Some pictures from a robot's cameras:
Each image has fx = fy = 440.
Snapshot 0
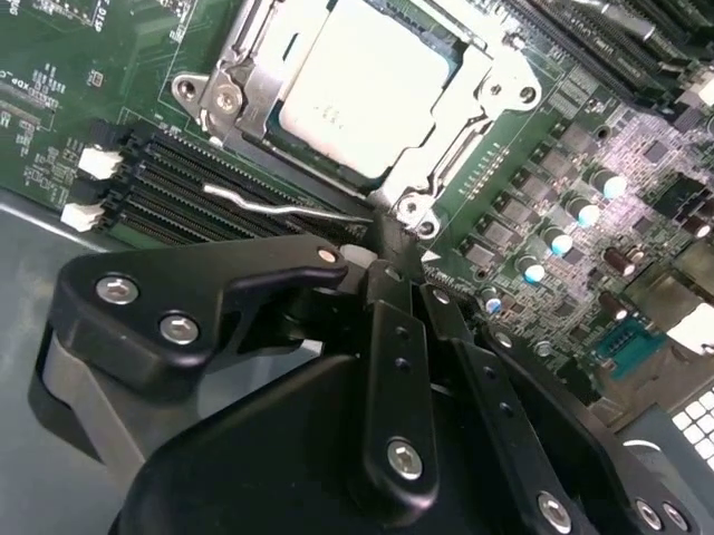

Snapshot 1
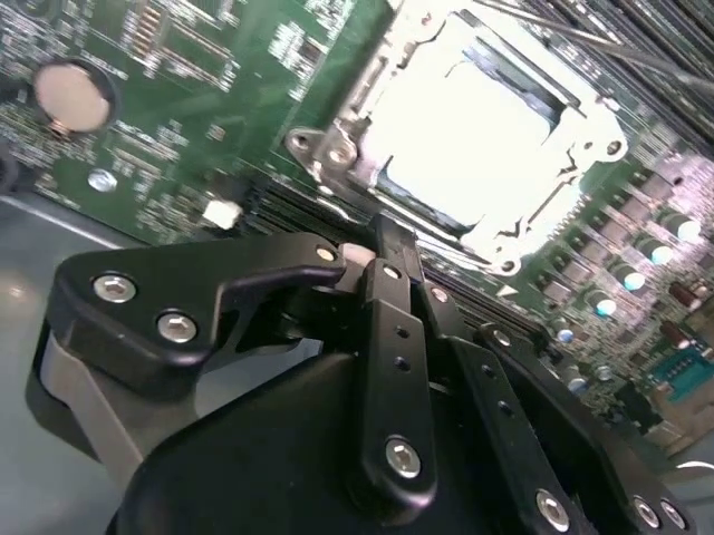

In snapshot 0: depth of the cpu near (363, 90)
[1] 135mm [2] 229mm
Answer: [1] 135mm
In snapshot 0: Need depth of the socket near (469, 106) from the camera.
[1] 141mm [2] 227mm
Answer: [1] 141mm
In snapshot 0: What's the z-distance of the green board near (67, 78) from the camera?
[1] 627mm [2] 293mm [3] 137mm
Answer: [3] 137mm
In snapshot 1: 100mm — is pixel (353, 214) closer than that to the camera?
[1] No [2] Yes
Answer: [1] No
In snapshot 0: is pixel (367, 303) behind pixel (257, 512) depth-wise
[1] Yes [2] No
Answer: [1] Yes
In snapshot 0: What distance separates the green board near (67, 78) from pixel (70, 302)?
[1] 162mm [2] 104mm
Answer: [2] 104mm
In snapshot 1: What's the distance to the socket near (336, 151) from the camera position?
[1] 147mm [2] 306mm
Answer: [1] 147mm
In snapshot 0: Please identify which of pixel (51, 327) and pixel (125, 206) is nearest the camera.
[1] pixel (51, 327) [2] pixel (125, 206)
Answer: [1] pixel (51, 327)
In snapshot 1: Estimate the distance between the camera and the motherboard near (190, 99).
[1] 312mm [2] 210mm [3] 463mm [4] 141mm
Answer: [4] 141mm
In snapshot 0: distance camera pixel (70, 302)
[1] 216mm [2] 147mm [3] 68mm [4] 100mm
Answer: [3] 68mm
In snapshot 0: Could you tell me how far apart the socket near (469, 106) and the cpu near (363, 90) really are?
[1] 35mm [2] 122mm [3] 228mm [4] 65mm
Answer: [1] 35mm
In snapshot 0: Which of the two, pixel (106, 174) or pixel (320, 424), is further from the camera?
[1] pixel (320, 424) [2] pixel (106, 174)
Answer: [2] pixel (106, 174)
